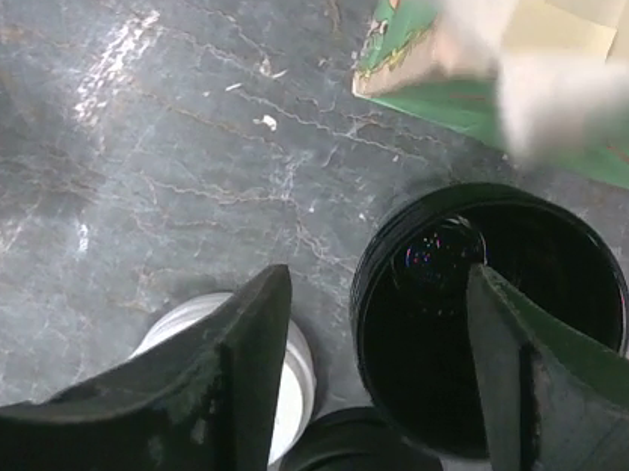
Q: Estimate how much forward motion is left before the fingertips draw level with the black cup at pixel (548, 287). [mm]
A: Estimated 33 millimetres.
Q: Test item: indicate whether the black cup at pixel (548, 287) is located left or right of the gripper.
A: Going by the photo, right.
